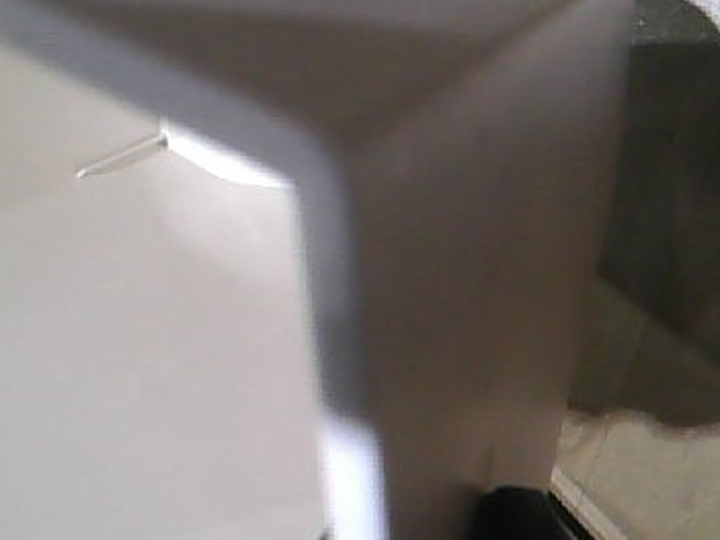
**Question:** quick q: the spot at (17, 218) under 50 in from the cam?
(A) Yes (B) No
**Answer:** A

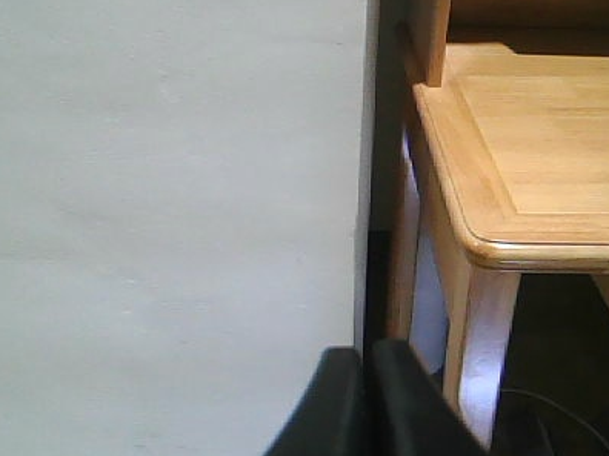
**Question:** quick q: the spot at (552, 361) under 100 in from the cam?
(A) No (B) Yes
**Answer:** B

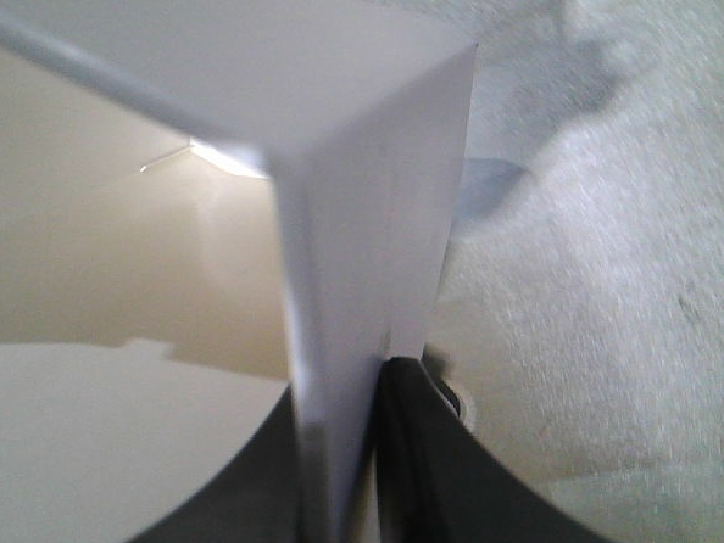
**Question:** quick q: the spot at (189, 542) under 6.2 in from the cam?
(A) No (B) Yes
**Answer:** B

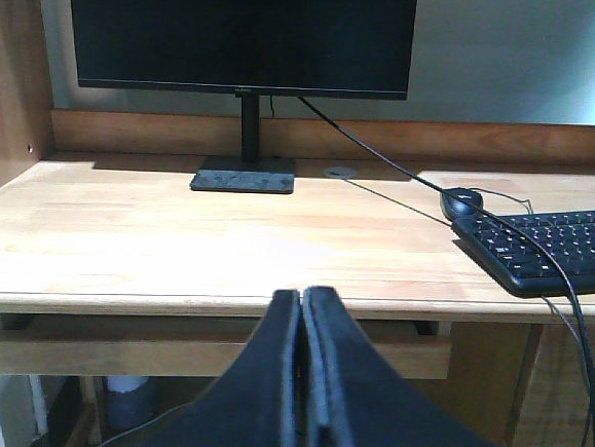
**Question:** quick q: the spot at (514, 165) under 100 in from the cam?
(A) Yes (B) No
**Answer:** A

